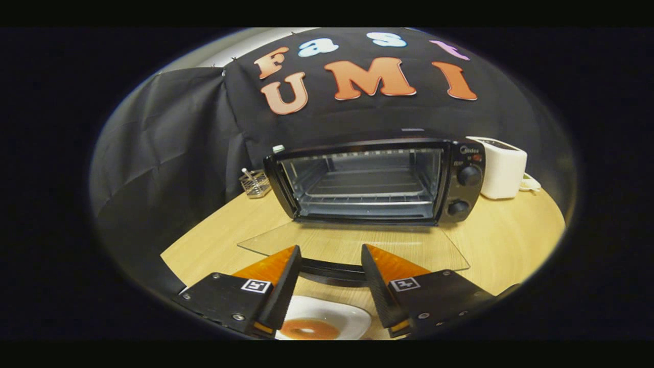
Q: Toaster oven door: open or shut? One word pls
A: Open
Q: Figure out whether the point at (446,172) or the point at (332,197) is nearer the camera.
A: the point at (446,172)
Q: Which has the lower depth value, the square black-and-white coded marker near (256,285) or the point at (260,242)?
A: the square black-and-white coded marker near (256,285)
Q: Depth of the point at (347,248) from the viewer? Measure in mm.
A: 284mm
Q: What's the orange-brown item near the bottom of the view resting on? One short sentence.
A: It's on a white plate.
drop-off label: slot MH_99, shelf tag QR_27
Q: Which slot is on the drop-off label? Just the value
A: MH_99
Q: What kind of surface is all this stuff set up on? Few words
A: Light wood tabletop
